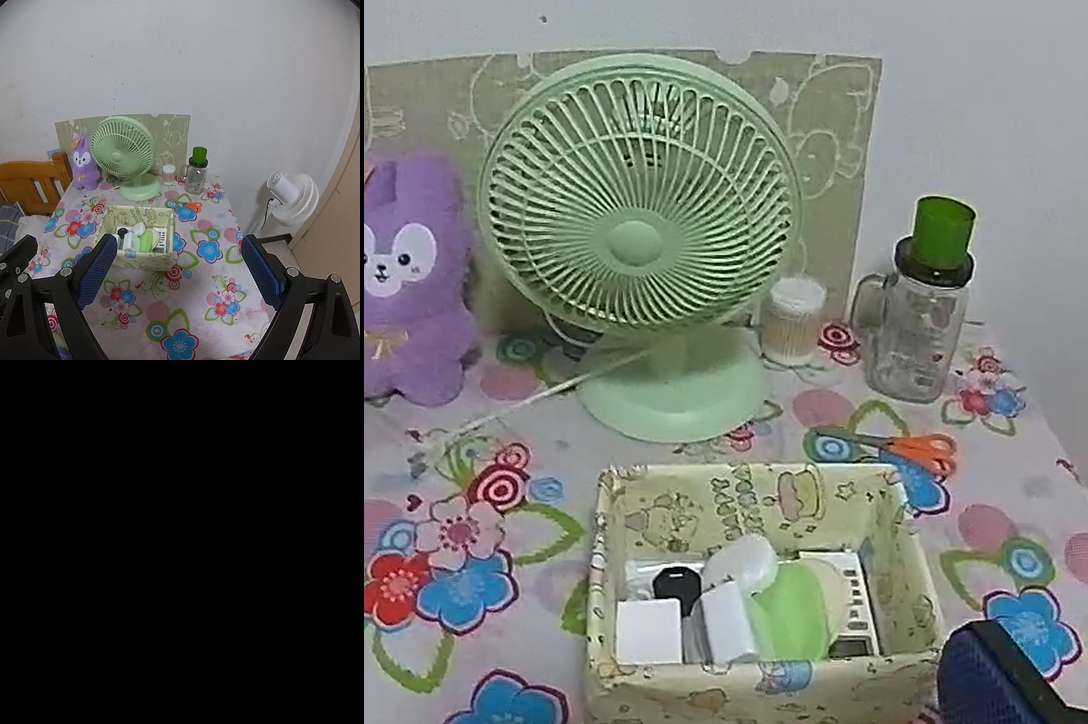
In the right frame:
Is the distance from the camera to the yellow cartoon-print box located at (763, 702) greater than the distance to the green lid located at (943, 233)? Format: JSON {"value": false}
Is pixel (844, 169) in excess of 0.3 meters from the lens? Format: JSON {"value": true}
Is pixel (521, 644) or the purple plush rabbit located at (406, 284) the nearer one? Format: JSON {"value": "pixel (521, 644)"}
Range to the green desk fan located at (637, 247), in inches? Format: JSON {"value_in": 19.4}
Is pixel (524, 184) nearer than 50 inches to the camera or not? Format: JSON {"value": true}
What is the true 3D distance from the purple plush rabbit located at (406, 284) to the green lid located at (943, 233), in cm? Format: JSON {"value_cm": 45.9}
